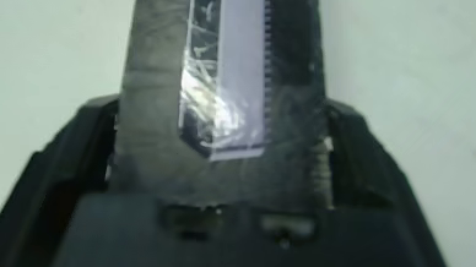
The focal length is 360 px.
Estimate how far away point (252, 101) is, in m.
0.09
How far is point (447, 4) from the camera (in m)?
0.15
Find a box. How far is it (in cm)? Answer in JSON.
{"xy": [223, 110], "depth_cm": 9.0}
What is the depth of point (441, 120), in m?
0.13
